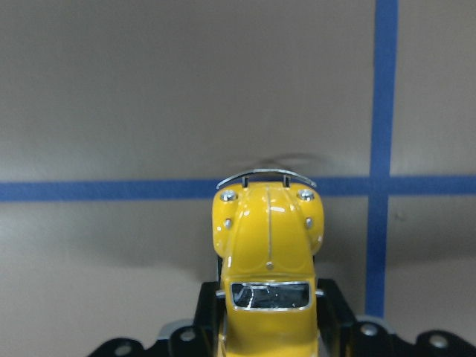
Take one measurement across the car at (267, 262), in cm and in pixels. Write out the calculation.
Physical size ≈ 3.9 cm
Endpoints: (221, 262), (312, 262)
Size in the image = 312 − 221 = 91 px
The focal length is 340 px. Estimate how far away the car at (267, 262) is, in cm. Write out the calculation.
Distance = focal length × physical size / size in the image = 340 × 3.9 / 91 = 14.6 cm
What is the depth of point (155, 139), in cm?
16.9
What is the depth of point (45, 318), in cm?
18.3
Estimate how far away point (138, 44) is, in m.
0.163
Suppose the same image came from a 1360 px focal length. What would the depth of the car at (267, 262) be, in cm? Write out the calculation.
Distance = focal length × physical size / size in the image = 1360 × 3.9 / 91 = 58.3 cm
